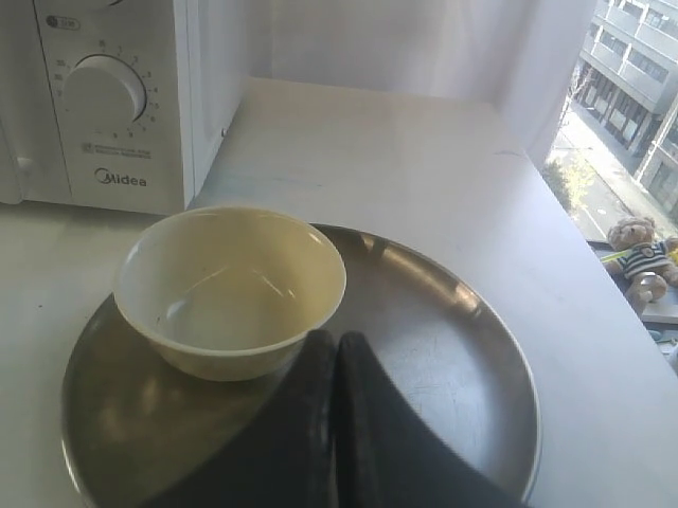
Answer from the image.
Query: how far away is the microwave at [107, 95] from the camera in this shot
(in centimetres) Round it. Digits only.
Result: 33
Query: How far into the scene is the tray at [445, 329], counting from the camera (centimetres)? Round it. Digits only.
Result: 34
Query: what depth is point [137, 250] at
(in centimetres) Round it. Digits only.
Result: 30
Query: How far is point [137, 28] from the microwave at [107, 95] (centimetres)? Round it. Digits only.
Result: 5
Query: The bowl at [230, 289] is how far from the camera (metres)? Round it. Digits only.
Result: 0.35
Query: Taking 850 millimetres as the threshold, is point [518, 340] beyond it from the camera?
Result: no
